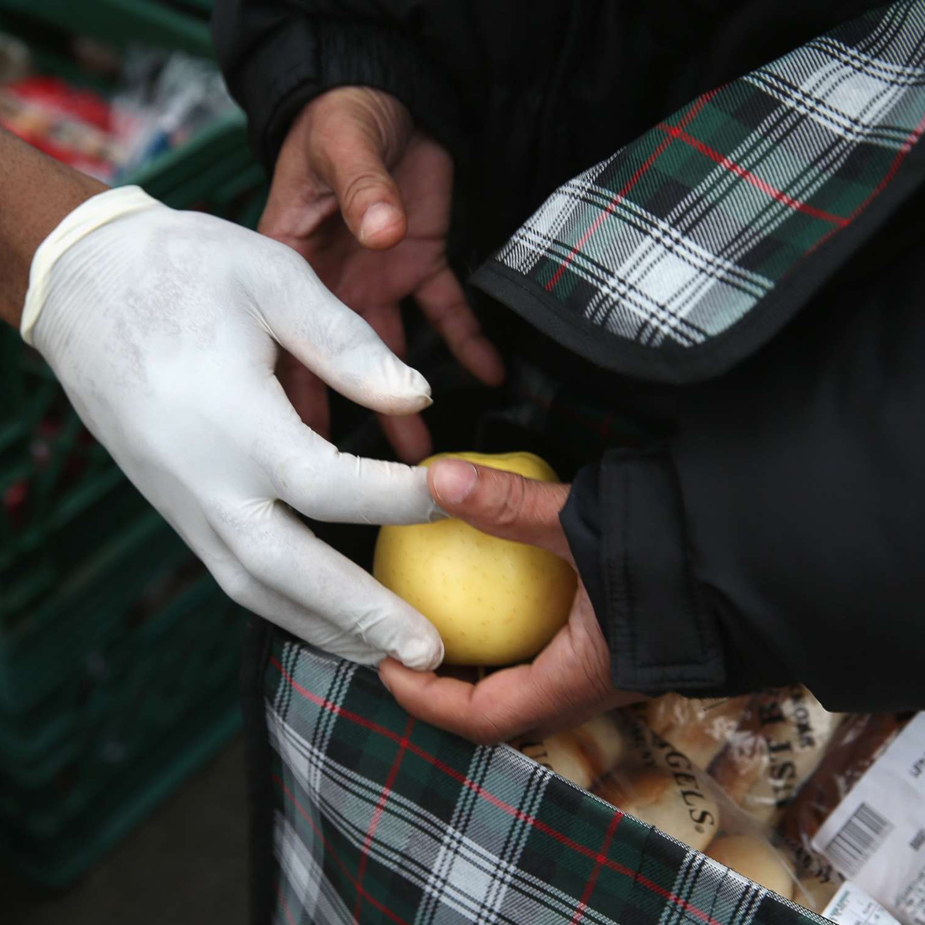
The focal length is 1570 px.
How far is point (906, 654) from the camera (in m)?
0.48
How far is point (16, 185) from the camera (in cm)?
63.0
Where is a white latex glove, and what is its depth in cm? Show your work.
Pixel: (228, 414)
Endpoints: (84, 203), (424, 668)
Span in the image = sqrt((424 - 84)**2 + (668 - 203)**2) = 576 px
True span ~ 21.6 cm
Distance = focal length * true span / span in the image = 1570 * 21.6 / 576 = 58.9 cm
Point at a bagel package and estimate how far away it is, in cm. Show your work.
Pixel: (666, 789)
Endpoints: (522, 741), (800, 885)
Span in the image = sqrt((800 - 522)**2 + (885 - 741)**2) = 313 px
True span ~ 11.6 cm
Distance = focal length * true span / span in the image = 1570 * 11.6 / 313 = 58.2 cm
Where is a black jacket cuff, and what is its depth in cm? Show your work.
Pixel: (643, 575)
Endpoints: (608, 454), (678, 690)
Span in the image = sqrt((678 - 608)**2 + (690 - 454)**2) = 246 px
True span ~ 7.9 cm
Distance = focal length * true span / span in the image = 1570 * 7.9 / 246 = 50.4 cm
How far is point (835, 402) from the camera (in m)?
0.49
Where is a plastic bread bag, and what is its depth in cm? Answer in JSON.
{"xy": [728, 818], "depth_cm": 58.6}
